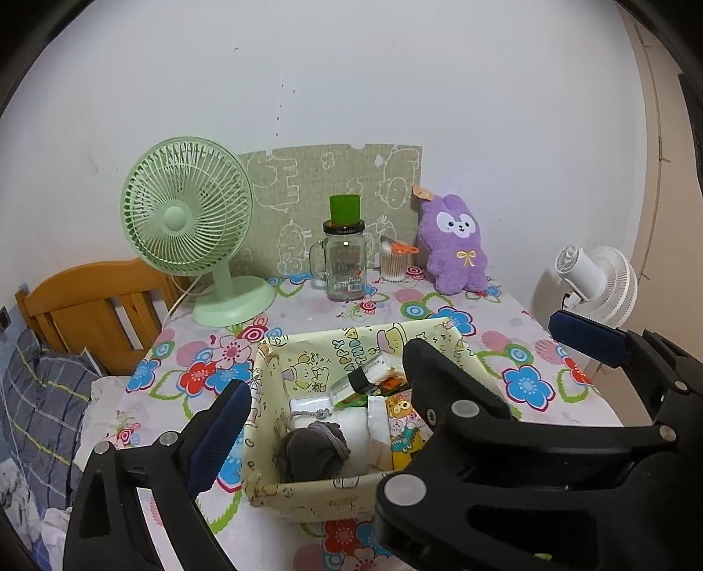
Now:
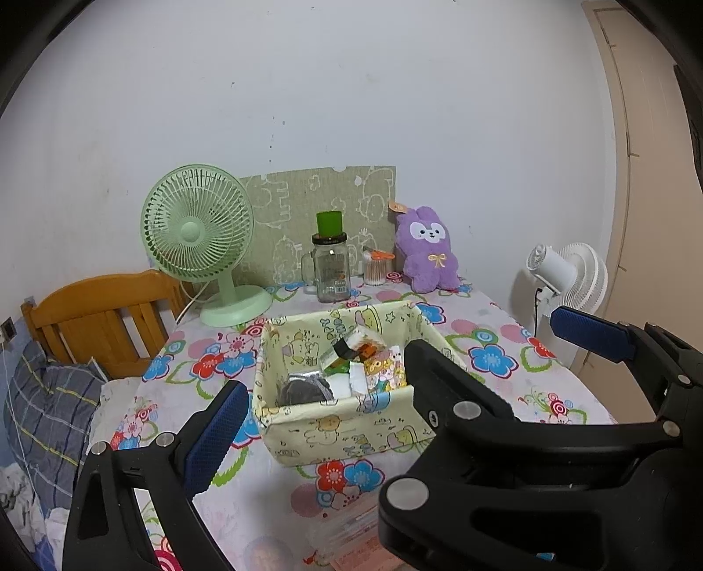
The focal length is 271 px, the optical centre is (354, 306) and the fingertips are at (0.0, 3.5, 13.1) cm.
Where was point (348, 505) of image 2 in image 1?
[360, 569]
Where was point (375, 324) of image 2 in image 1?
[401, 346]
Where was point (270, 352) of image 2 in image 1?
[266, 384]
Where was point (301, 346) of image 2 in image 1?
[307, 370]
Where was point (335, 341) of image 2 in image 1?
[350, 367]
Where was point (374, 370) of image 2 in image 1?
[399, 412]
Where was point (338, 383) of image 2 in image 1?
[351, 420]
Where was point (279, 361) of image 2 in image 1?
[278, 391]
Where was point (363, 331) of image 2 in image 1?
[389, 362]
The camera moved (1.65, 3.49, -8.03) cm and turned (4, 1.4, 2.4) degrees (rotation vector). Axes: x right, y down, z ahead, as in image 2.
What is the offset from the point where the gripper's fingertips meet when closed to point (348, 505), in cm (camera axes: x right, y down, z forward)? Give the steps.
Match in image 1: (360, 569)
Lens distortion: too large to triangulate
Depth by eye: about 20.5 cm
Right of the camera: about -0.6 cm
Down from the camera: about 18.7 cm
From the fingertips = (right, down, depth) - fingertips = (-0.6, 18.7, 20.5) - (0.0, 3.5, 13.1) = (-0.6, 15.2, 7.4) cm
Between the fingers? no
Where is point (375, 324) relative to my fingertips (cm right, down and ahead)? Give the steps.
Match in image 1: (401, 346)
Lens distortion: small
Corrected for the turn = (401, 346) rotated by (-4, -1.4, -2.4) degrees = (397, 363)
Disparity in y = 363 - 324 = 39 px
Pixels from centre = 363 - 306 = 57 px
Depth = (focal length * move down - pixels from centre * move ahead) / disparity = (271 * 3.49 - 57 * (-8.03)) / 39 = (945.79 - (-457.71)) / 39 = 1403.5 / 39 = 36.0 cm
Right of the camera = (x - centre x) * depth / focal length = (375 - 354) * 36.0 / 271 = 2.8 cm
Down from the camera = (y - centre y) * depth / focal length = (324 - 306) * 36.0 / 271 = 2.4 cm
From the fingertips = (right, down, depth) - fingertips = (2.8, 2.4, 36.0) - (0.0, 3.5, 13.1) = (2.8, -1.1, 22.9) cm
Between the fingers? no
